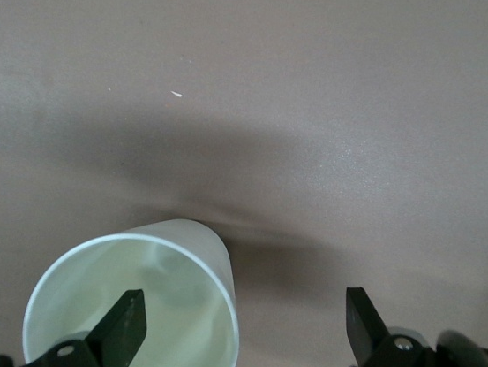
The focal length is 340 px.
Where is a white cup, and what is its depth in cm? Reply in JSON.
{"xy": [174, 259], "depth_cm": 20.0}
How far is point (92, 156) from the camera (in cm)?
19.8
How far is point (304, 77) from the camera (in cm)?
19.8
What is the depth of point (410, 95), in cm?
20.0
